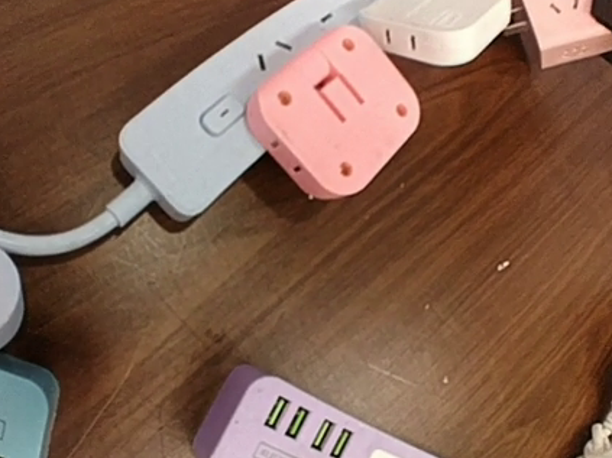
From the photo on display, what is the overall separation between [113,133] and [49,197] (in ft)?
0.123

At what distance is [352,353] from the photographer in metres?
0.222

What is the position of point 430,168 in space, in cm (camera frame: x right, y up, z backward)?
(6.6, 3.3, -25.4)

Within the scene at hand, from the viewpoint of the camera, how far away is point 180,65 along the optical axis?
20.9 centimetres

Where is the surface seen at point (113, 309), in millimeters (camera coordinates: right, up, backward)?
(-78, -31, -184)

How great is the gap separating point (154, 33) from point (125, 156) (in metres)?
0.071

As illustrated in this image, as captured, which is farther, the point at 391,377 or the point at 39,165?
the point at 391,377

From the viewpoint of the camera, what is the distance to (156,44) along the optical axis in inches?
8.08

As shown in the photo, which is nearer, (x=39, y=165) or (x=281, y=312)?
(x=39, y=165)

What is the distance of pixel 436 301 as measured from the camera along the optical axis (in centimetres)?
24.4

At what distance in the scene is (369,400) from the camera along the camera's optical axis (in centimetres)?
22.1

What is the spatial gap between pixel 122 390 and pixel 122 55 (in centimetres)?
14.2

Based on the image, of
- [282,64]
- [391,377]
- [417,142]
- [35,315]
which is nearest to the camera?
[35,315]

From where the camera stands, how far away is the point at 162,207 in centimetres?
18.2

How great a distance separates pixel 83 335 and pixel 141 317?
0.025 m

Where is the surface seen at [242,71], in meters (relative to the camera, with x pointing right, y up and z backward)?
(-0.026, 0.063, -0.190)

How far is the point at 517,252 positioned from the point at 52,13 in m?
0.280

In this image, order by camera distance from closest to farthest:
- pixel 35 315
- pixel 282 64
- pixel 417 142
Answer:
pixel 35 315
pixel 282 64
pixel 417 142

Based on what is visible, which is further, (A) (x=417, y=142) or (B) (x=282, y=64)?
(A) (x=417, y=142)

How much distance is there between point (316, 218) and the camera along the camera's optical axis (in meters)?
0.224

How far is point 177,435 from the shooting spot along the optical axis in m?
0.186

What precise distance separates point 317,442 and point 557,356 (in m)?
0.187

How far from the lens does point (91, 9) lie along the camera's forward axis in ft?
0.640
